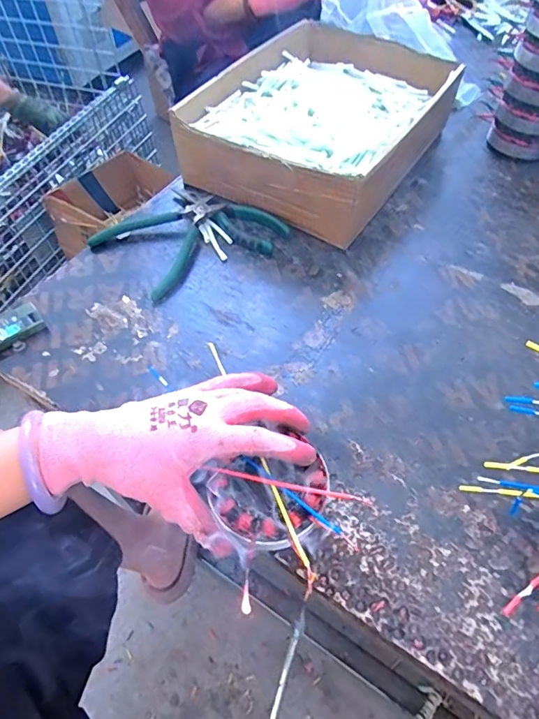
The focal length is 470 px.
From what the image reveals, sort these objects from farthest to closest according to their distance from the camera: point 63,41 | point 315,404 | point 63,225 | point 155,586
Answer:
point 63,41 → point 63,225 → point 155,586 → point 315,404

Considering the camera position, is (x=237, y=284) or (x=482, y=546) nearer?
(x=482, y=546)

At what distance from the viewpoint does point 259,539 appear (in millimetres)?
316

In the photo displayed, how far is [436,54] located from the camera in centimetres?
61.5

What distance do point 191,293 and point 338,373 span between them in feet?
0.574

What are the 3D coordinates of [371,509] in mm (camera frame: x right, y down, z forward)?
(77, 114, 354)

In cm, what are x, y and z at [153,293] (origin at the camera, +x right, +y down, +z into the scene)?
(-11.9, -6.8, 48.2)

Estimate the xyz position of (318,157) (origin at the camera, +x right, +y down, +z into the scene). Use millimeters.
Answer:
(51, -214, 495)

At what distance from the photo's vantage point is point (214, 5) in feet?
2.610

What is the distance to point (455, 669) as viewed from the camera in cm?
29.4

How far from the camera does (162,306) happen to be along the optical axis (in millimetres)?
477

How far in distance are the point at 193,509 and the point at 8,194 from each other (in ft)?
3.187

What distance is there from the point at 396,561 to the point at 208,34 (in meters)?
0.897

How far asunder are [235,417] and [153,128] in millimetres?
1243

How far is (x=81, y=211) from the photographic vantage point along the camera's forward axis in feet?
3.461

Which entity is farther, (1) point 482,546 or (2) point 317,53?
(2) point 317,53

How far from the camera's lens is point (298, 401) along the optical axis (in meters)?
0.404

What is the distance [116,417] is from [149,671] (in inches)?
25.96

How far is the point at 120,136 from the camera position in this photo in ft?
4.024

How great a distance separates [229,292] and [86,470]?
9.53 inches

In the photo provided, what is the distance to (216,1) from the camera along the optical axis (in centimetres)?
79.1

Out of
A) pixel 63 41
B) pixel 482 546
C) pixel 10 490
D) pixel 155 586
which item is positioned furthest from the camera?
pixel 63 41
